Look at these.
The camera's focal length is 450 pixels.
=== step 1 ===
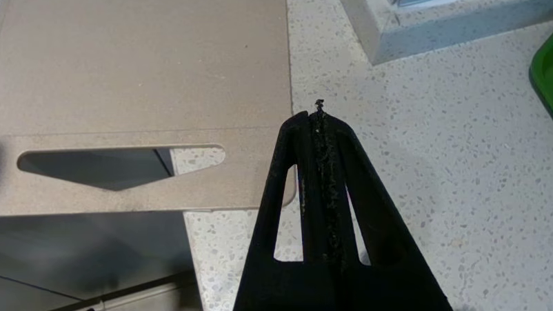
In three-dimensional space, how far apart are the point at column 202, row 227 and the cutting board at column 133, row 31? 19.4 cm
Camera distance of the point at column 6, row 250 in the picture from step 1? 62.3 cm
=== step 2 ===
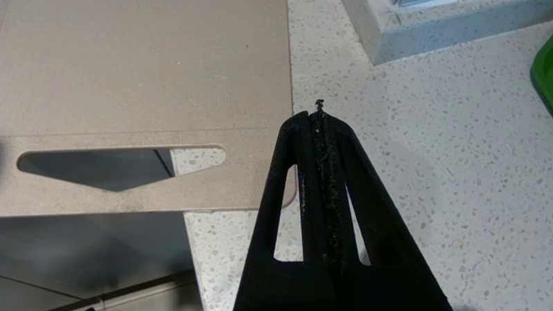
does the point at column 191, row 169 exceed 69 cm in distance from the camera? no
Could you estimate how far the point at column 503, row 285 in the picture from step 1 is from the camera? 30.1 cm
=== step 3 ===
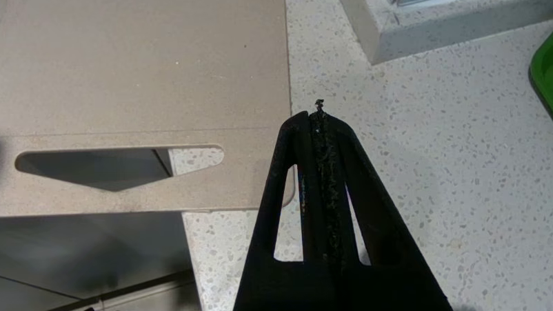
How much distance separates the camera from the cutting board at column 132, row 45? 37.5 cm
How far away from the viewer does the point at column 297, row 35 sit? 38.4 cm
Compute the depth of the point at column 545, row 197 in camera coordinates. 32.7 cm
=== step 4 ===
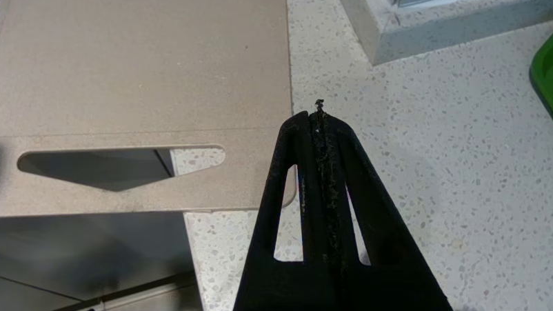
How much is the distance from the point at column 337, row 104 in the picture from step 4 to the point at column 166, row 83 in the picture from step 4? 14.1 cm
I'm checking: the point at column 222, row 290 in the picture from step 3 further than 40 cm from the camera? no
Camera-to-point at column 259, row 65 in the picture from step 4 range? 36.9 cm
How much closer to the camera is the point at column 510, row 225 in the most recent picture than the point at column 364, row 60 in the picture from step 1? 5.6 cm
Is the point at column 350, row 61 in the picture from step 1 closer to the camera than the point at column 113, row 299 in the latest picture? yes
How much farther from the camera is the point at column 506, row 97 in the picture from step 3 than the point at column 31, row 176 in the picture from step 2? 4.8 cm
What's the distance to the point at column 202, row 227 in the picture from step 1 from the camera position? 29.9 cm
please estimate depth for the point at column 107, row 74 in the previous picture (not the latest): 36.3 cm
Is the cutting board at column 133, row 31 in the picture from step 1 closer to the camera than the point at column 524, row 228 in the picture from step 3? no
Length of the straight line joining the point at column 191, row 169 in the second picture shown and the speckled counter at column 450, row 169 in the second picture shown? 19.4 cm
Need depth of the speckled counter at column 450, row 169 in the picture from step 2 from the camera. 33.6 cm
